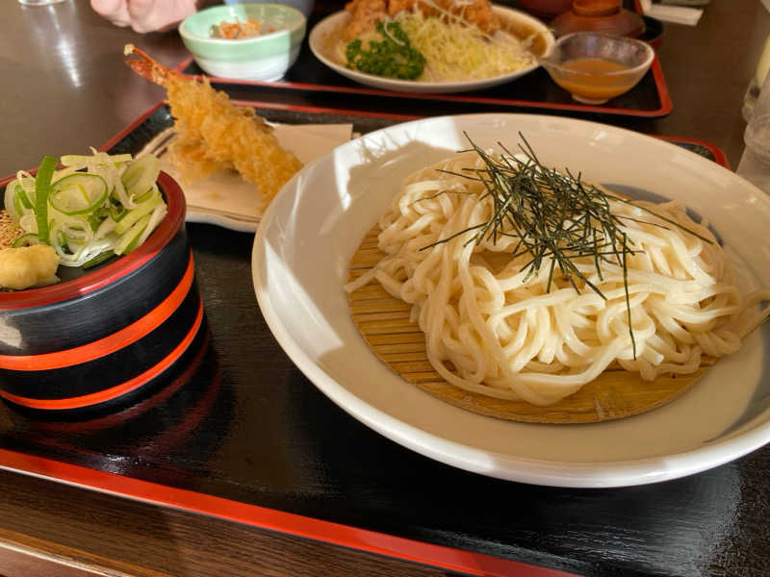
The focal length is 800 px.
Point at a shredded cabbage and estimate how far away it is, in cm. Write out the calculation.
Pixel: (461, 49)
Opposite edges: (395, 18), (531, 63)
Apparent size = √((531 - 395)² + (63 - 18)²) = 143 px
Actual size ≈ 12.4 cm
Depth = focal length × actual size / apparent size = 800 × 12.4 / 143 = 69.4 cm
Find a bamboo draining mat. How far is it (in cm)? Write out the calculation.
Pixel: (421, 372)
Opposite edges: (351, 312), (663, 404)
Apparent size = √((663 - 351)² + (404 - 312)²) = 325 px
Actual size ≈ 16.1 cm
Depth = focal length × actual size / apparent size = 800 × 16.1 / 325 = 39.6 cm
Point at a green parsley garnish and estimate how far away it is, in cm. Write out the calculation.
Pixel: (386, 54)
Opposite edges: (345, 49), (424, 59)
Apparent size = √((424 - 345)² + (59 - 49)²) = 80 px
Actual size ≈ 6.7 cm
Depth = focal length × actual size / apparent size = 800 × 6.7 / 80 = 67.0 cm
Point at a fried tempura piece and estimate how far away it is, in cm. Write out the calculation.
Pixel: (219, 129)
Opposite edges: (125, 52), (283, 183)
Apparent size = √((283 - 125)² + (183 - 52)²) = 205 px
Actual size ≈ 13.3 cm
Depth = focal length × actual size / apparent size = 800 × 13.3 / 205 = 51.9 cm
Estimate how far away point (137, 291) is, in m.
0.382
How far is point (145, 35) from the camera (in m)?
0.811
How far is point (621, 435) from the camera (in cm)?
37.3
